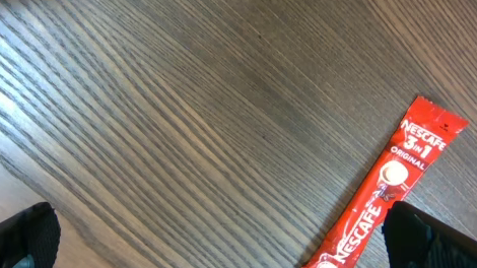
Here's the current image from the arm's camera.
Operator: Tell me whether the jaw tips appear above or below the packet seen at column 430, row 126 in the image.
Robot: below
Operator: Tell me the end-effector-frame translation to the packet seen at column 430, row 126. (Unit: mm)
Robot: right 137, down 36, forward 117
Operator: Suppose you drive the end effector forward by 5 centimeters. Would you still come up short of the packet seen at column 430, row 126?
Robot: yes
